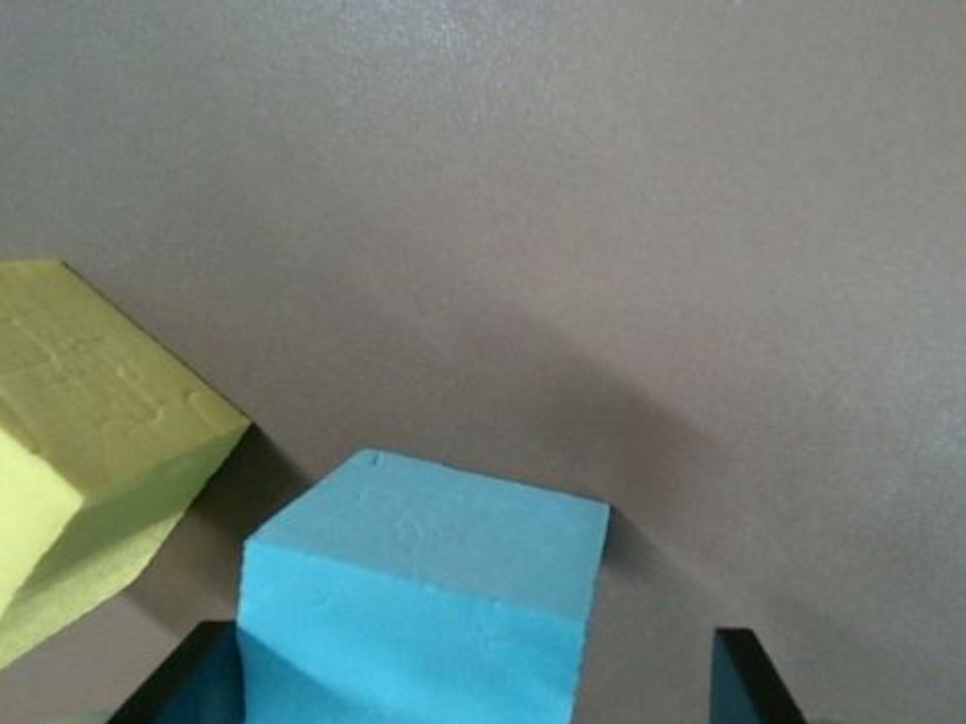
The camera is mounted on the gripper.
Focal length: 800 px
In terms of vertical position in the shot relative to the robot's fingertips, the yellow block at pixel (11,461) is further up.
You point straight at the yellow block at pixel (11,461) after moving 8.2 centimetres left and 4.8 centimetres up.
